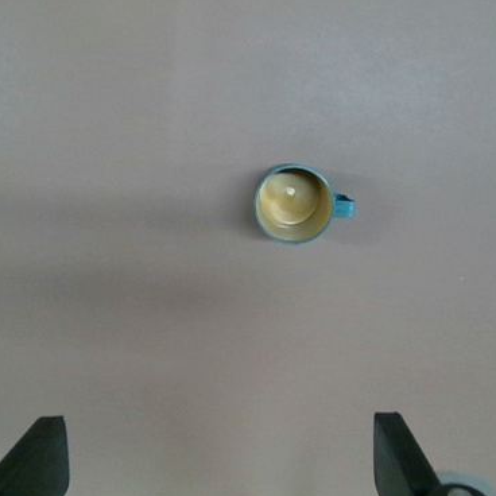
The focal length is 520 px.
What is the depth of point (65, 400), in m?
0.69
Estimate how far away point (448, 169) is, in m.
0.62
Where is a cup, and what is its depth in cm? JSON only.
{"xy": [298, 204], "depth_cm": 63.3}
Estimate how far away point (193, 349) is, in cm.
67.5
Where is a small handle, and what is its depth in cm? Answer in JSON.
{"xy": [343, 205], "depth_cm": 60.9}
